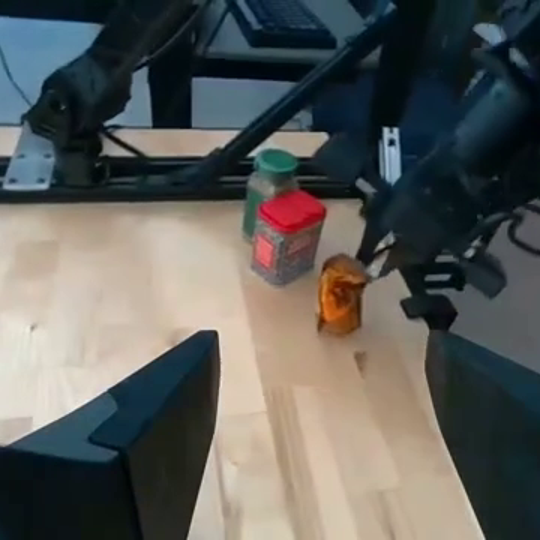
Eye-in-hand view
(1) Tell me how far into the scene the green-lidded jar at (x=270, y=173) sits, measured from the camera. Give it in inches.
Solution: 19 inches
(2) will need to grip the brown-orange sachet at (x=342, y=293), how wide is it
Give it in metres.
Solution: 0.04 metres
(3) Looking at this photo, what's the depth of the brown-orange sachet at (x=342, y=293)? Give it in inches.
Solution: 18 inches
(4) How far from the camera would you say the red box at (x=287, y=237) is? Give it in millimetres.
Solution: 475 millimetres
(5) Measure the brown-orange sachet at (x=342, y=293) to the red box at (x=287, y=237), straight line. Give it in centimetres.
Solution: 8 centimetres
